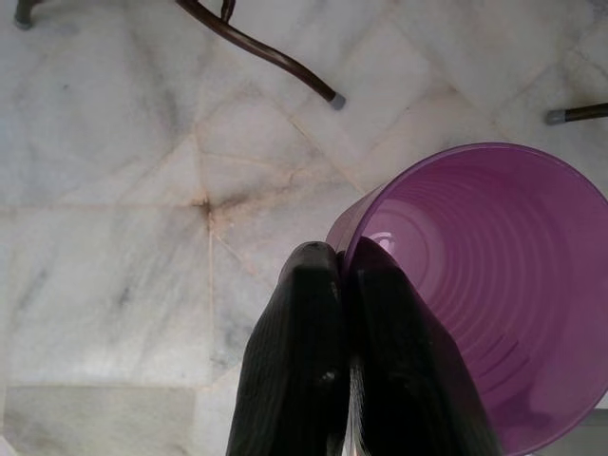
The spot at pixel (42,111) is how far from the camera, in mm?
777mm

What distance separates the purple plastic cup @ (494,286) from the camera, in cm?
13.8cm

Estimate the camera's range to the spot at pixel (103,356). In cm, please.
69.9cm

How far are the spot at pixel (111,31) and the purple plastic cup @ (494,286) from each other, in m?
0.911m

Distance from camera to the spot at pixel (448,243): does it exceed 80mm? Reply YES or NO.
YES

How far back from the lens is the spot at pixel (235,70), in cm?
73.8cm

